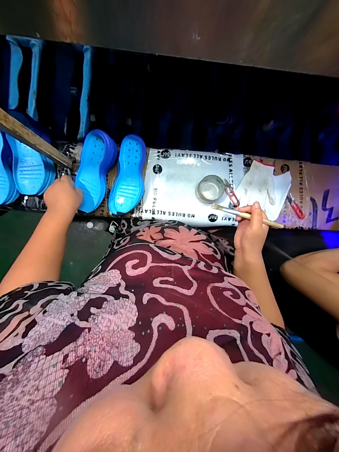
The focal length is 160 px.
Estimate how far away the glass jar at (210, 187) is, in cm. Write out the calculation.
Opposite edges: (195, 189), (225, 189)
True span across the line of sight ≈ 9.7 cm
Span in pixels = 225 - 195 = 30 px
Distance from the camera = focal length · true span / span in pixels = 160 · 9.7 / 30 = 51.7 cm
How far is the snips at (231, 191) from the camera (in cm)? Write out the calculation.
Opposite edges: (224, 179), (238, 206)
True span across the line of sight ≈ 10.7 cm
Span in pixels = √((238 - 224)² + (206 - 179)²) = 30 px
Distance from the camera = focal length · true span / span in pixels = 160 · 10.7 / 30 = 57.1 cm
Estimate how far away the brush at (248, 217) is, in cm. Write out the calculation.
Opposite edges: (211, 205), (283, 228)
True span across the line of sight ≈ 17.2 cm
Span in pixels = √((283 - 211)² + (228 - 205)²) = 76 px
Distance from the camera = focal length · true span / span in pixels = 160 · 17.2 / 76 = 36.2 cm
